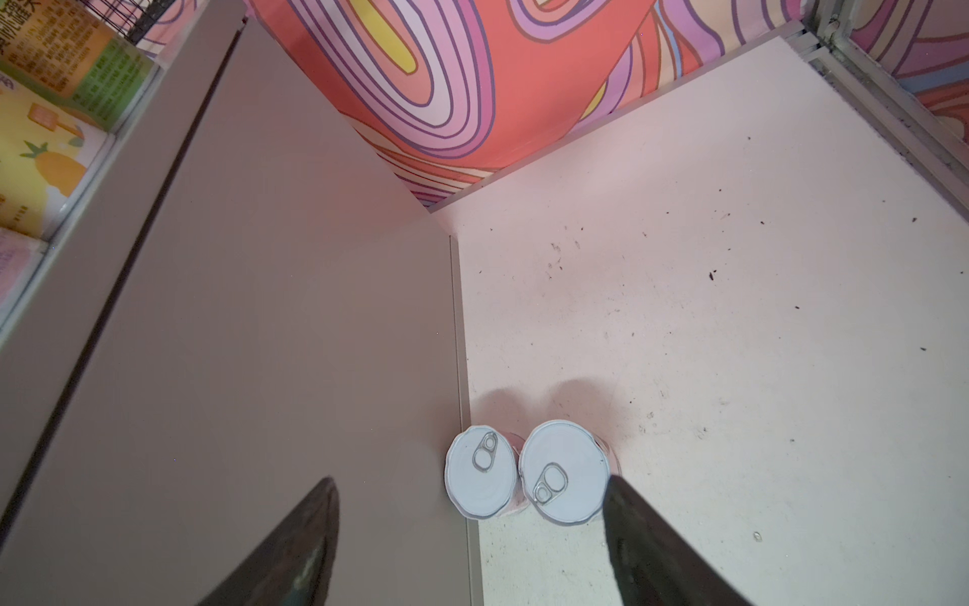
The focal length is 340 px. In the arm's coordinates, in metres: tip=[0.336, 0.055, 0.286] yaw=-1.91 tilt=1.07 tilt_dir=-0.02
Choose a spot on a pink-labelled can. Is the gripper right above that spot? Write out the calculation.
Pink-labelled can: pixel (482, 483)
Spot straight below the gripper: (613, 505)
Offset right in the picture ≈ -0.100 m
Offset up in the picture ≈ 0.017 m
Picture right, in the arm's axes = (cos(yaw), sin(yaw)) = (cos(-1.91), sin(-1.91)) = (-0.333, -0.943)
Picture up, in the arm's axes = (-sin(yaw), cos(yaw)) = (0.943, -0.333)
Move = offset right * picture right + offset up * picture up = -0.100 * (-0.333, -0.943) + 0.017 * (0.943, -0.333) = (0.049, 0.089) m
Target = tip + move = (0.336, 0.055) + (0.049, 0.089) = (0.385, 0.144) m
Length of the move = sqrt(0.049^2 + 0.089^2) = 0.102 m
Lined up (within 0.02 m)? 0.102 >= 0.02, so no
